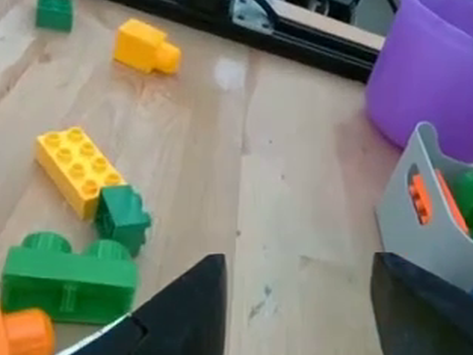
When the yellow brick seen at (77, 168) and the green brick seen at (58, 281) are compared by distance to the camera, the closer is the green brick.
